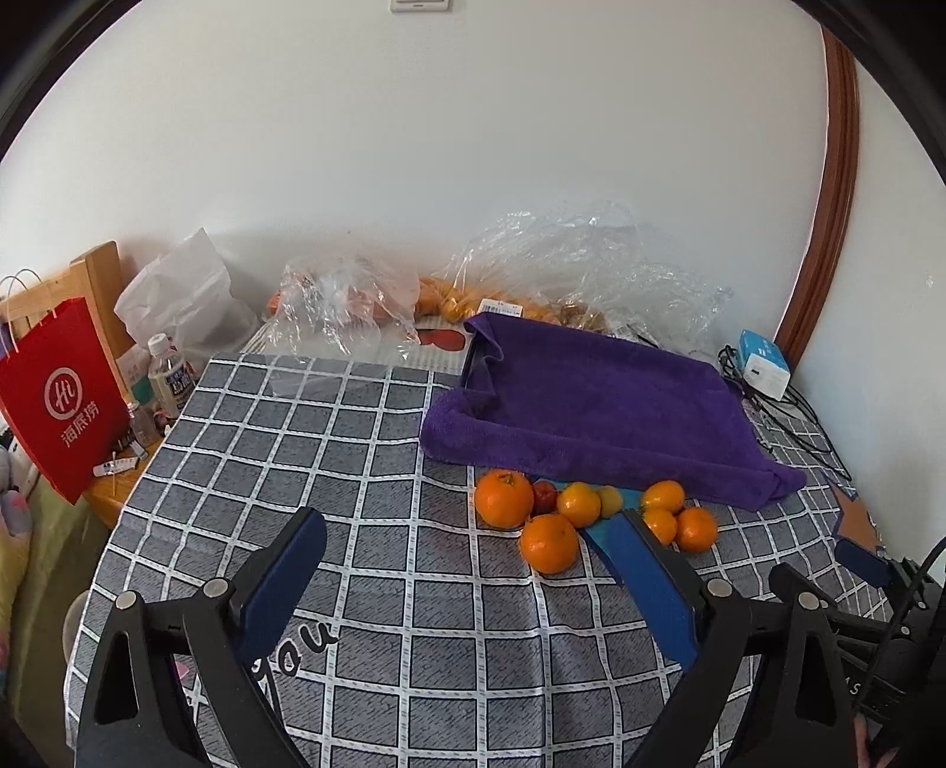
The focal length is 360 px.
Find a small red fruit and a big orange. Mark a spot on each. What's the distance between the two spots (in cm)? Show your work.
Small red fruit: pixel (547, 494), depth: about 26.0 cm
Big orange: pixel (504, 491), depth: about 24.1 cm
Difference in the image plane: about 3.5 cm
Depth difference = 26.0 - 24.1 = 1.9 cm
Total distance = sqrt(difference in the image plane^2 + depth difference^2) = sqrt(3.5^2 + 1.9^2) = 4.0 cm
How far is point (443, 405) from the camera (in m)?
0.289
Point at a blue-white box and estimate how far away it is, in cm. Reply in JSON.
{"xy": [760, 361], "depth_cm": 45.1}
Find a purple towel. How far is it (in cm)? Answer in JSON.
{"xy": [560, 403], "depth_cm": 36.6}
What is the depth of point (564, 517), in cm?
25.0
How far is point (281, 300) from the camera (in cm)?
36.8
